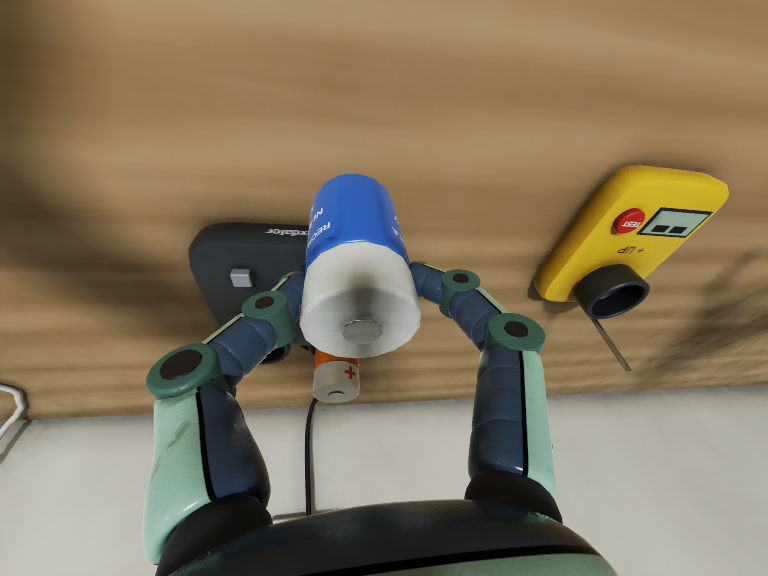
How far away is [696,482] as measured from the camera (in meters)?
0.424

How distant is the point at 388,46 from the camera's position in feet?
0.443

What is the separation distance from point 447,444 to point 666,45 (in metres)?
0.445

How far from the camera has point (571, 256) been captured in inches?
8.71

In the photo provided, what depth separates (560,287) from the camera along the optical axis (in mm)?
244

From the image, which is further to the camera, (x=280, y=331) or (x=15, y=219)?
(x=15, y=219)

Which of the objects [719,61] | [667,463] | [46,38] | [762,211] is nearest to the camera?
[46,38]

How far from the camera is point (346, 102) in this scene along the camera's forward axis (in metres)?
0.150

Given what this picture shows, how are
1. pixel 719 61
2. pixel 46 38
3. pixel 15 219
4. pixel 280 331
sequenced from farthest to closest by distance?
pixel 15 219
pixel 719 61
pixel 46 38
pixel 280 331

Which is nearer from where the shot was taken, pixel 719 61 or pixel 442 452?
pixel 719 61

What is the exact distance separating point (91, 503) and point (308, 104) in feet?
1.565

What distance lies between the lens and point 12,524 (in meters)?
0.302

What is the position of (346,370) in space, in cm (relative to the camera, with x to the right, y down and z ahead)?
(-2.6, 5.7, 19.8)

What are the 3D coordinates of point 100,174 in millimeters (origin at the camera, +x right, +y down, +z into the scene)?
(-161, -65, 163)

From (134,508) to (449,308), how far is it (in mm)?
458

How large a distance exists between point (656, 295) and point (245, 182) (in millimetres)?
405

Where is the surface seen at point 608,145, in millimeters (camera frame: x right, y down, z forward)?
(142, -90, 181)

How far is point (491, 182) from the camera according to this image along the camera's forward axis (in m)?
0.191

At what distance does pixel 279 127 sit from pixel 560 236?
0.219 metres

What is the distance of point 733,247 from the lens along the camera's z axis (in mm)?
263

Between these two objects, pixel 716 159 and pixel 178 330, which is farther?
pixel 178 330

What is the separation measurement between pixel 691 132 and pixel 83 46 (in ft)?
1.080

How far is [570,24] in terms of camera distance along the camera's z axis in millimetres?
136
